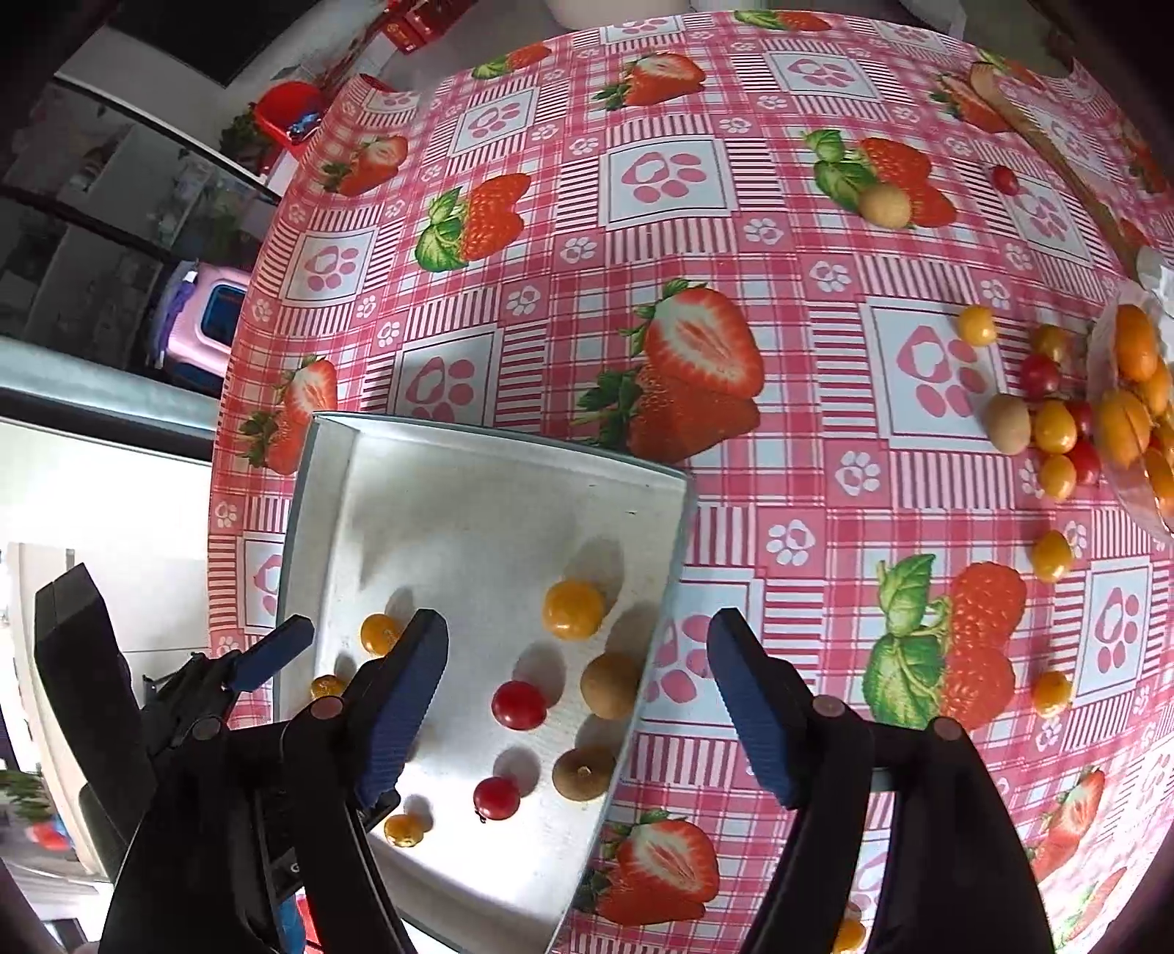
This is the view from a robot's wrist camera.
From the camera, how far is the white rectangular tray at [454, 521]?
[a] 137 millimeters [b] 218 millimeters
[b] 218 millimeters
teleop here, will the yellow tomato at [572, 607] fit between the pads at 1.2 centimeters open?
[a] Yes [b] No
[b] No
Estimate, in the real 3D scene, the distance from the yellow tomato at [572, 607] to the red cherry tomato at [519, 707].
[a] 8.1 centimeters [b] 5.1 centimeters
[b] 5.1 centimeters
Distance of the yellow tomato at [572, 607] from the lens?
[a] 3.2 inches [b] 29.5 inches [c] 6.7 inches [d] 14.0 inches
[c] 6.7 inches
